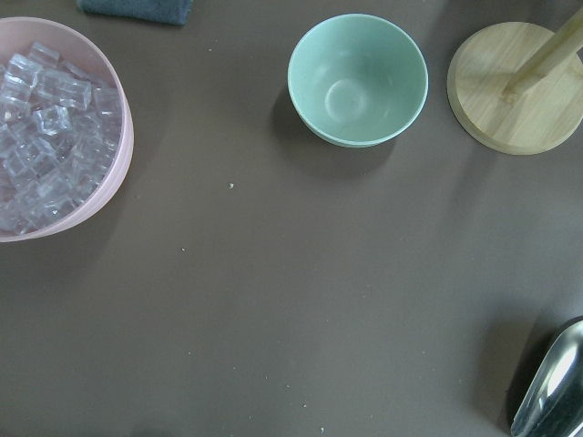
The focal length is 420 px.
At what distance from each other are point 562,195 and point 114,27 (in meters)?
0.52

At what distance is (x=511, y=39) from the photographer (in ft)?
1.50

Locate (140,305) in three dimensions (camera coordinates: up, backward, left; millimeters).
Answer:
(-89, -423, 152)

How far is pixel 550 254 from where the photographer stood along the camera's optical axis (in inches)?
17.00

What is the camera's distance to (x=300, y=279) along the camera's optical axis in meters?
0.43

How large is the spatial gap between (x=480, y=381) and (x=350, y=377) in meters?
0.13

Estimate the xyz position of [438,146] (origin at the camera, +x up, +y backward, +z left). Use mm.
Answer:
(76, -451, -156)

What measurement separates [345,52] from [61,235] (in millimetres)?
351

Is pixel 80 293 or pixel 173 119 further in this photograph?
pixel 173 119

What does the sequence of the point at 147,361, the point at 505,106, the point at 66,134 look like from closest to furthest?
the point at 66,134
the point at 147,361
the point at 505,106

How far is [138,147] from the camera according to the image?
0.45 metres

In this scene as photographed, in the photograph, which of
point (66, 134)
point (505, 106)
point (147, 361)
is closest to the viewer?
point (66, 134)

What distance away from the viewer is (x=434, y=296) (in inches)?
16.72

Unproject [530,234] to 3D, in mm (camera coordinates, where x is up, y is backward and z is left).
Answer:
(-18, -435, -246)

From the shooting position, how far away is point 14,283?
0.43 m

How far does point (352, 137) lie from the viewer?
432 millimetres

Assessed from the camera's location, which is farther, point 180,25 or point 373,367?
point 180,25

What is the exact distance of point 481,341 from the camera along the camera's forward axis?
41.7cm

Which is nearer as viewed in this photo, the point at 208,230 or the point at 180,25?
the point at 208,230

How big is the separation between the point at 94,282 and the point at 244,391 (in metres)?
0.19

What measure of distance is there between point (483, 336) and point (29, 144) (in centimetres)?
47.6

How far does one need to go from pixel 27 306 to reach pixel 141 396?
0.15m

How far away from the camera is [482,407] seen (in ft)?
1.34
